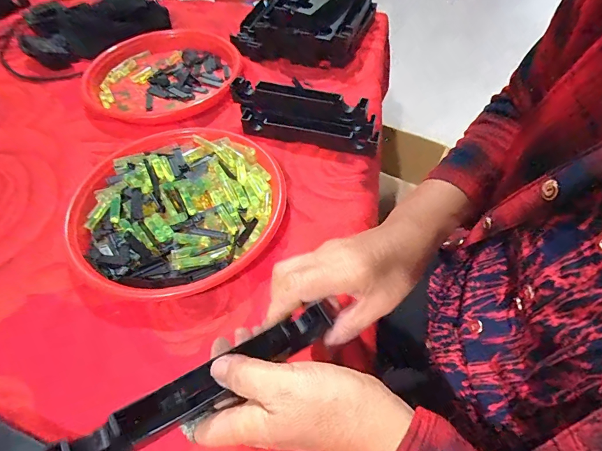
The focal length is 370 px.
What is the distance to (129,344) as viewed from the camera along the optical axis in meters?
0.363

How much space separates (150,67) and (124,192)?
0.985 feet

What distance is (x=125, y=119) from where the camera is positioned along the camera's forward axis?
0.563 metres

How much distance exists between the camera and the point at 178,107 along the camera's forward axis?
57.5 cm

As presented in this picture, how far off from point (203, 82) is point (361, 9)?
324 millimetres

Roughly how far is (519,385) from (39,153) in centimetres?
63.9

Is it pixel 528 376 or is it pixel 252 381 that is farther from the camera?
pixel 528 376

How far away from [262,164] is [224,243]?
121 mm

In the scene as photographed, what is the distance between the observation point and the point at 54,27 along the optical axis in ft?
2.332

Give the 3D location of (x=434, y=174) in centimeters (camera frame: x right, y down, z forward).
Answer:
(12.9, -4.9, 35.7)

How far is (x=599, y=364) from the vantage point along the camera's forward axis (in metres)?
0.181

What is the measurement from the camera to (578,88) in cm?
20.2

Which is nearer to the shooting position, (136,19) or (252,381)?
(252,381)

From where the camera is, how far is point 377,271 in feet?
0.923

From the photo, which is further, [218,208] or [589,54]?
[218,208]

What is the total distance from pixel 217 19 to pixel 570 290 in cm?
86.2

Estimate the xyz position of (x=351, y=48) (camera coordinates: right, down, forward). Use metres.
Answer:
(0.093, -0.328, 0.688)

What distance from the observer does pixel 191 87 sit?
60.7cm

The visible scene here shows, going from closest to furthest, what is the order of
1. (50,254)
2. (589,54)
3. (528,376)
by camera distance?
(589,54)
(528,376)
(50,254)

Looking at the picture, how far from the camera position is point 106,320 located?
371 mm

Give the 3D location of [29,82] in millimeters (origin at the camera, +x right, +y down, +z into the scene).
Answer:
(-461, -243, 630)

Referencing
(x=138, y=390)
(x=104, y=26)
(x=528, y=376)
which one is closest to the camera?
(x=528, y=376)

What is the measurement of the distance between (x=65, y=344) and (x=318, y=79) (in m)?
0.517
